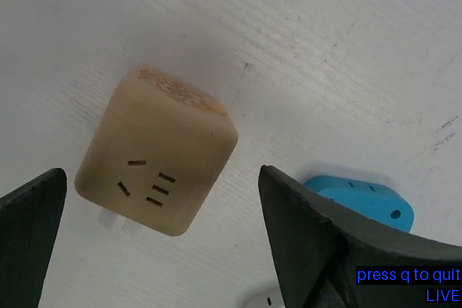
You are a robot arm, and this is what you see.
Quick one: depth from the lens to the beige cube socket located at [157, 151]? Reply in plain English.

Close to 14.6 cm.

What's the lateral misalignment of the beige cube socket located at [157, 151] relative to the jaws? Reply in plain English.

Probably 0.2 cm left.

